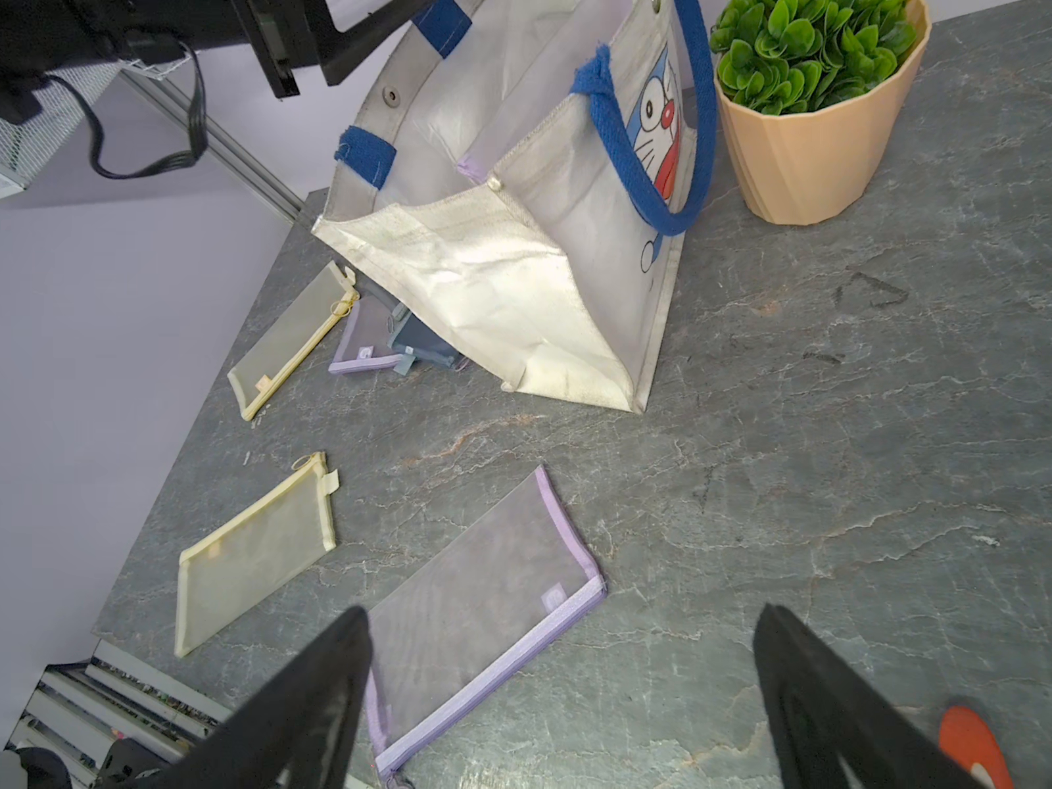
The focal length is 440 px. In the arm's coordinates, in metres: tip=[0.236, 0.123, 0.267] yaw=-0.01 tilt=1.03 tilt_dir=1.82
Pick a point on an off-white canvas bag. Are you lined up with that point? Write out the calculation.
Off-white canvas bag: pixel (495, 286)
Spot straight below the gripper: (709, 646)
Gap right in the picture ≈ -0.099 m
Gap up in the picture ≈ 0.207 m
Picture right, in the arm's axes = (cos(yaw), sin(yaw)) = (cos(-0.01), sin(-0.01)) = (1.000, -0.010)
Picture up, in the arm's axes = (-sin(yaw), cos(yaw)) = (0.010, 1.000)
Move = gap right × picture right + gap up × picture up = -0.099 × (1.000, -0.010) + 0.207 × (0.010, 1.000) = (-0.097, 0.208) m
Goal = tip + move = (0.236, 0.123) + (-0.097, 0.208) = (0.139, 0.331) m
Distance to move = √((-0.097)² + 0.208²) = 0.230 m
Lined up (within 0.02 m)? 0.230 ≥ 0.02, so no
